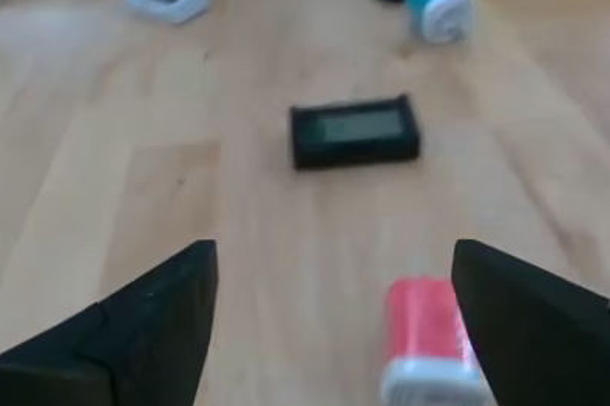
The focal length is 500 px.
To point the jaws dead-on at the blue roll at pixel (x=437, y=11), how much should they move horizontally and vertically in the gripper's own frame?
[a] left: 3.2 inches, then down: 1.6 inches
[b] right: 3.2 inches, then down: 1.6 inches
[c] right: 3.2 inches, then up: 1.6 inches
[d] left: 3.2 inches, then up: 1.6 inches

[c] right: 3.2 inches, then up: 1.6 inches

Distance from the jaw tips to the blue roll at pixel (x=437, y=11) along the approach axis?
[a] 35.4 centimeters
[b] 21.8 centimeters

[b] 21.8 centimeters

